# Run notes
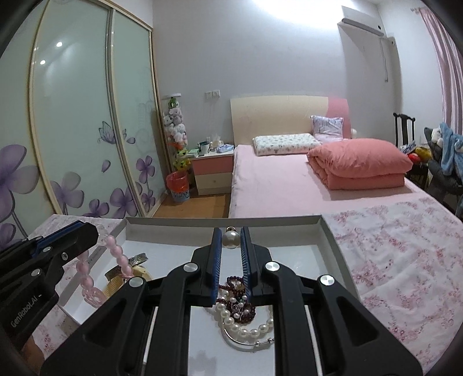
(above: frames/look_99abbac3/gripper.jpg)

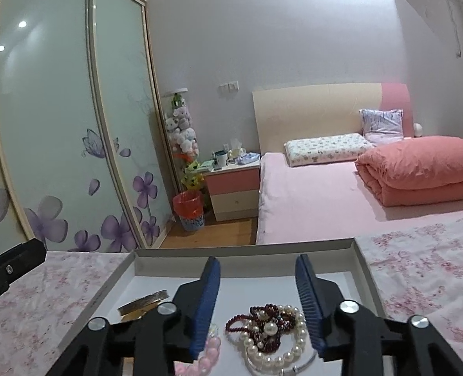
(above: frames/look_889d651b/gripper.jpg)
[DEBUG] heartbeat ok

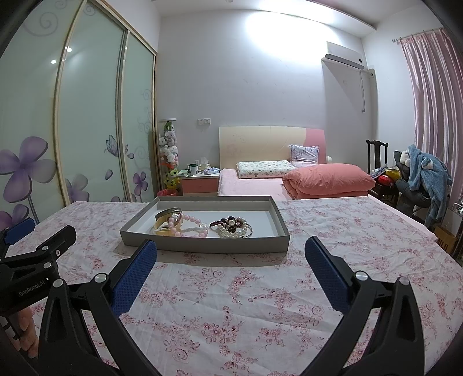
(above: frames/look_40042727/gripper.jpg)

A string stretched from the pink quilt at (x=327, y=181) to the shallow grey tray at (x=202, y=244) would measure 113cm.
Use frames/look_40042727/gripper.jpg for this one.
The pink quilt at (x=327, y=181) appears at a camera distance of 114cm.
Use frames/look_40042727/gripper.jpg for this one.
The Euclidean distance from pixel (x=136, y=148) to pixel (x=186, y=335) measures 196cm.
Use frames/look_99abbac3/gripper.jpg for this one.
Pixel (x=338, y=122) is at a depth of 172cm.
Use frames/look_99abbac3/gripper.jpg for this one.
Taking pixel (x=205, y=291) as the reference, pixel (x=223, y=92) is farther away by 177cm.
